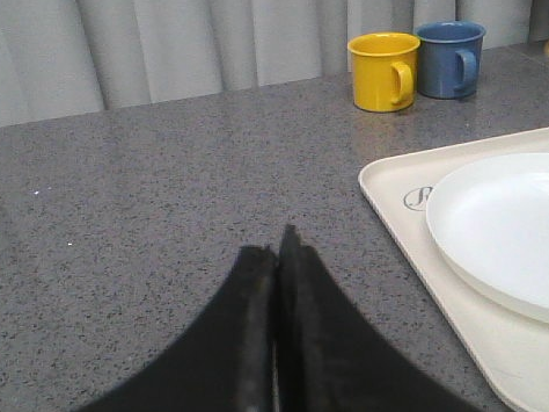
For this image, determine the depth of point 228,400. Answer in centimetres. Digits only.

6.7

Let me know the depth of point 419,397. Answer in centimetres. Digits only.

6.9

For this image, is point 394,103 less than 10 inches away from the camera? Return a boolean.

False

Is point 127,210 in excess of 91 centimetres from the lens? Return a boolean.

False

